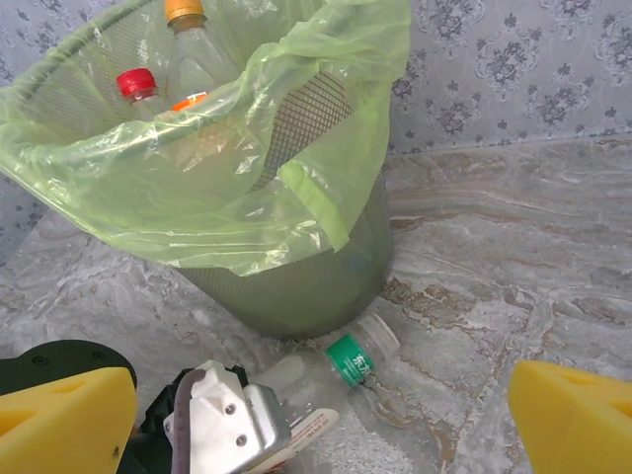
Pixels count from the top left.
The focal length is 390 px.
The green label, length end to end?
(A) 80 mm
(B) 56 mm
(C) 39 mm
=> C
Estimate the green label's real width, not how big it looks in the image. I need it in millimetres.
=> 27 mm
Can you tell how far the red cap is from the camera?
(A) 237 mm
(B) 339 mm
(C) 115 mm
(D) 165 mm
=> B
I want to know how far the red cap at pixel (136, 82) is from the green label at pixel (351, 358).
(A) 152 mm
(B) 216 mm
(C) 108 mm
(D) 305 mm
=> D
